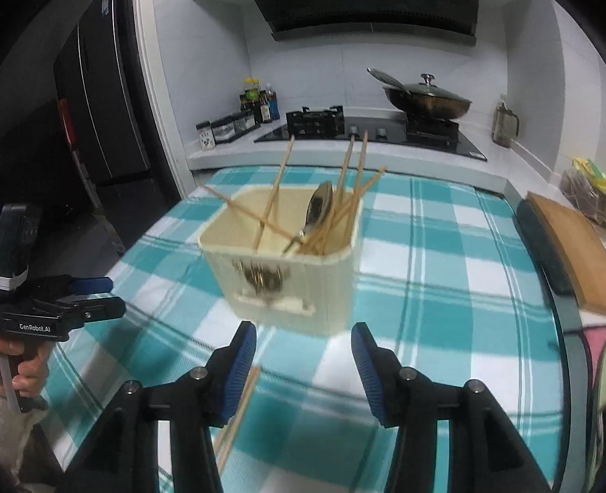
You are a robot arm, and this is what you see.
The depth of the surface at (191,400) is 5.9 cm.
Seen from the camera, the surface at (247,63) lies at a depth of 95.9 cm.
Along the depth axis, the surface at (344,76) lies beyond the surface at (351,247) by 71.7 cm.
